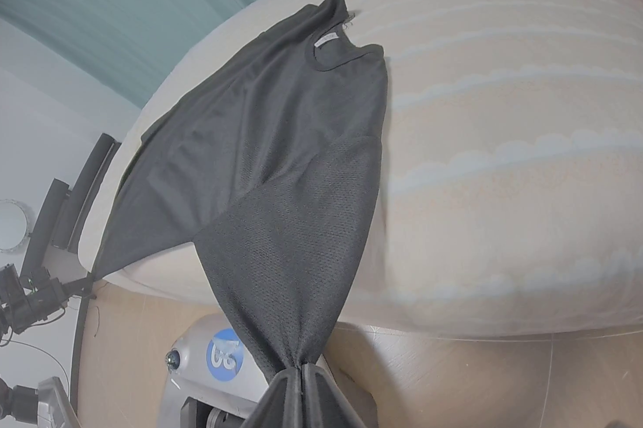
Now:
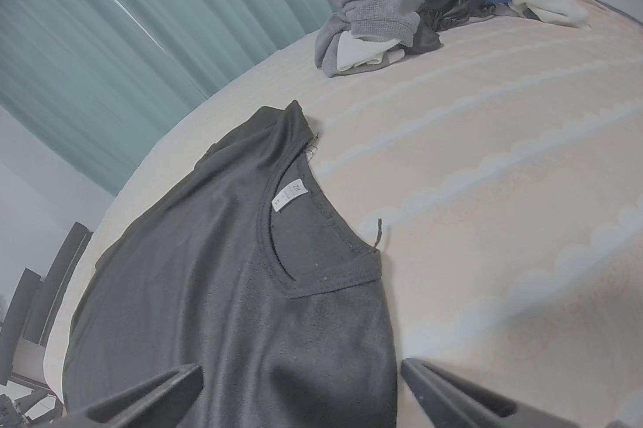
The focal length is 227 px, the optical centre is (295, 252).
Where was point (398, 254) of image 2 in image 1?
[394, 68]
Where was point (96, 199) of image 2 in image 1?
[123, 110]
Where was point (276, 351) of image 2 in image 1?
[313, 113]
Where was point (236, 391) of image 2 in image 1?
[283, 139]
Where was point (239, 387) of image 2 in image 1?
[285, 136]
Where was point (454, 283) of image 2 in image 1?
[424, 76]
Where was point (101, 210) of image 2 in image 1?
[129, 119]
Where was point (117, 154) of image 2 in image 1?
[145, 65]
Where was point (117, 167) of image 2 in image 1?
[146, 78]
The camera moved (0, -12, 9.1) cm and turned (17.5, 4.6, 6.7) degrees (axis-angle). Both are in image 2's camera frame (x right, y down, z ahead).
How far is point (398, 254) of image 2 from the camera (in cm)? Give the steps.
Match in image 1: (394, 68)
Lens distortion: too large to triangulate
Depth by eye ≈ 12.1 cm
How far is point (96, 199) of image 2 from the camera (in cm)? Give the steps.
Match in image 1: (123, 110)
Lens distortion: too large to triangulate
Depth by eye ≈ 191.7 cm
